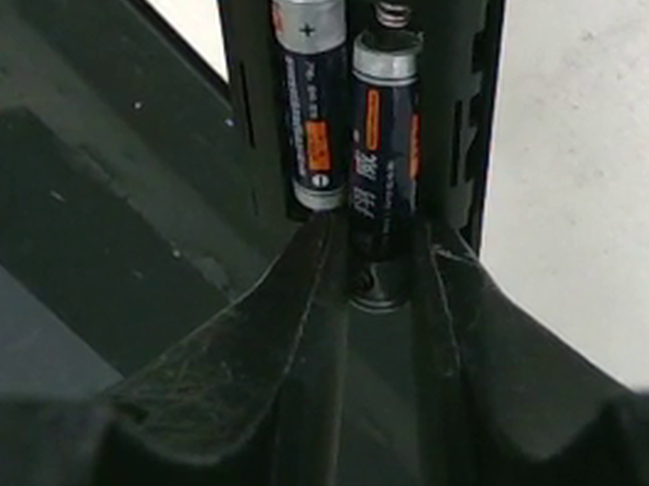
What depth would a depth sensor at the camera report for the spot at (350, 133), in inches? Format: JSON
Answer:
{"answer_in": 5.5}
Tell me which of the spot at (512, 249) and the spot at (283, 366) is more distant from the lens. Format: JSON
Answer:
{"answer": "spot at (512, 249)"}
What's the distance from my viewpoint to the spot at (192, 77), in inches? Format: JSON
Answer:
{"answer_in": 13.4}
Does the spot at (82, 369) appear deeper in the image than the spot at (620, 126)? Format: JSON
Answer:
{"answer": true}
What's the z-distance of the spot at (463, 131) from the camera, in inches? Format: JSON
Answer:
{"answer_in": 5.1}
